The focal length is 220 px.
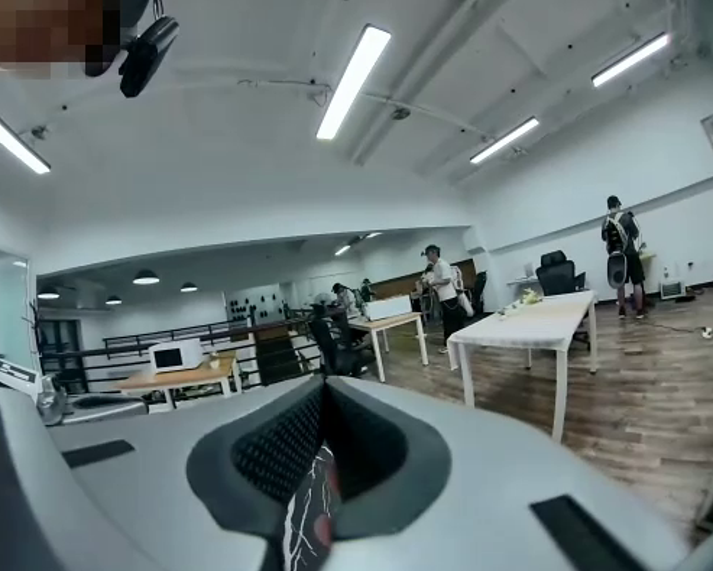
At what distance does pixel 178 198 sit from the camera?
2.249m

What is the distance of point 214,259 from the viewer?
4230mm

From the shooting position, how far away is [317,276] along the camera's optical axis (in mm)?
5220

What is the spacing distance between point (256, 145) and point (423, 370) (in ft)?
13.578

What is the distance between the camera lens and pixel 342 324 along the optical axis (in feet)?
10.502

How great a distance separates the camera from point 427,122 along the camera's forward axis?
9.684 ft

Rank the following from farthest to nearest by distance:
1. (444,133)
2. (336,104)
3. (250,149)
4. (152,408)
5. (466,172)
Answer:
(466,172)
(444,133)
(250,149)
(152,408)
(336,104)

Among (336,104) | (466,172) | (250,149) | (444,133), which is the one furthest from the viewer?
(466,172)

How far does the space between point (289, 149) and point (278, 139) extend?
28.3 centimetres

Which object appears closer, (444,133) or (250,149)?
(250,149)

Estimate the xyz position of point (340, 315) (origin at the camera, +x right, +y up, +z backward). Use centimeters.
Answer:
(-23.1, -45.5, -322.5)

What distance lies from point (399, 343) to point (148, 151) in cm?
551.2

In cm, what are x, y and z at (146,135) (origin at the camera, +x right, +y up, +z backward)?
(-276.8, 202.3, -171.7)

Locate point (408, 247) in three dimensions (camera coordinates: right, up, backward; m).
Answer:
(1.505, 1.062, -6.168)

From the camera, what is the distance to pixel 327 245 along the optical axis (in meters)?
5.374

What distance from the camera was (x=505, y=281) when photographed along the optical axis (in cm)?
447.0

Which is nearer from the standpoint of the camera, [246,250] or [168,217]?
[168,217]

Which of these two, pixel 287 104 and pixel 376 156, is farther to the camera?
pixel 376 156

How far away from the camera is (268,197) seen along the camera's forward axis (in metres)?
2.864

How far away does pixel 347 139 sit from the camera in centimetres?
313.5

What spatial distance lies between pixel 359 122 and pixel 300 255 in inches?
126.57

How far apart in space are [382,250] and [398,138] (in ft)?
10.199

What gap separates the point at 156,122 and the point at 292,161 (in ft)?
6.808
